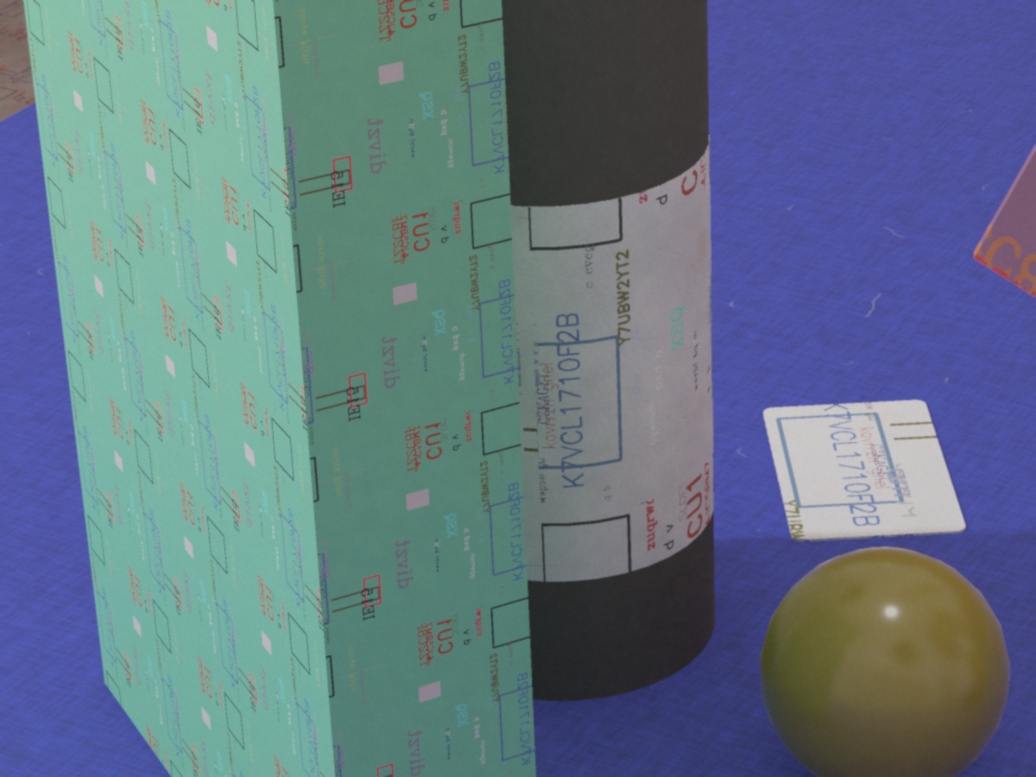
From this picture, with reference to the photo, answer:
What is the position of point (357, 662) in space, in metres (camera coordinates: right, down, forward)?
(-0.037, 0.063, 0.735)

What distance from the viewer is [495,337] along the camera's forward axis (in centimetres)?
71.5

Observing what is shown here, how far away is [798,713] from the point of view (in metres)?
0.835

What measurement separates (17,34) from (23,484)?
3020 mm

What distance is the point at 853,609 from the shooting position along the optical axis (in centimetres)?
83.0

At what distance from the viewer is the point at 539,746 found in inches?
35.03

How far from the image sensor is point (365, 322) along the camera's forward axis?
2.288 ft

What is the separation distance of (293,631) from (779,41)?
2.143ft

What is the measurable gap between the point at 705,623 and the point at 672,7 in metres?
0.196

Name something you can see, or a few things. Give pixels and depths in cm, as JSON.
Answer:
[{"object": "ball", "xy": [884, 667], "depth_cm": 82.3}]

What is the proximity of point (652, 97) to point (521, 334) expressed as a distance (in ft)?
0.243

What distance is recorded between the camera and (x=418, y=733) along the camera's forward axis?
2.464 feet

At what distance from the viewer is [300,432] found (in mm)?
707

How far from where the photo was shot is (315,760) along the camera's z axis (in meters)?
0.756

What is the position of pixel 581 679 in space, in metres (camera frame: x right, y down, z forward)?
(0.018, 0.083, 0.906)

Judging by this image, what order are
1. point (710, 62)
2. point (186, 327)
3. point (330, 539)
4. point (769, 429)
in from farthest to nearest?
point (710, 62) > point (769, 429) > point (186, 327) > point (330, 539)

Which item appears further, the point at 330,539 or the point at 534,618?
the point at 534,618
